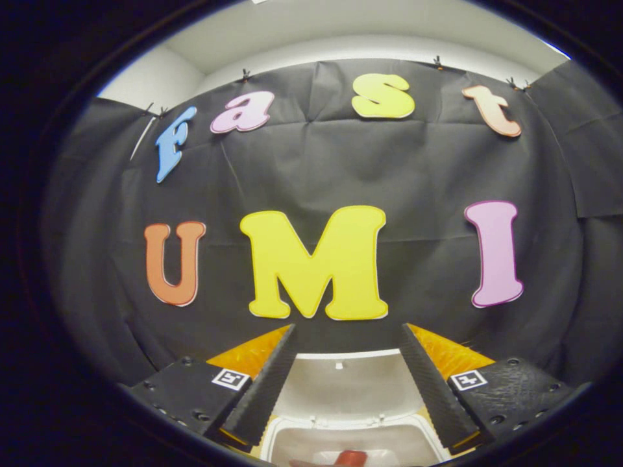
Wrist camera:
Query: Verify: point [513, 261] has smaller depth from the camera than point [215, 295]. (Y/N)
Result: Y
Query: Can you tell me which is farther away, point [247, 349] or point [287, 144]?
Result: Point [287, 144]
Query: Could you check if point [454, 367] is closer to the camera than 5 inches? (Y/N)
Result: Y
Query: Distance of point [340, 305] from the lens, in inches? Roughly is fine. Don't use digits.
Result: Eighteen inches
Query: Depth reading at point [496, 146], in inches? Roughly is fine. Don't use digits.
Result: Fourteen inches
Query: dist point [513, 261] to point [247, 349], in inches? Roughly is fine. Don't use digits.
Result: Twenty-three inches
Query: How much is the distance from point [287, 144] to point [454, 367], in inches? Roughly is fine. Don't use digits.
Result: Twenty-three inches
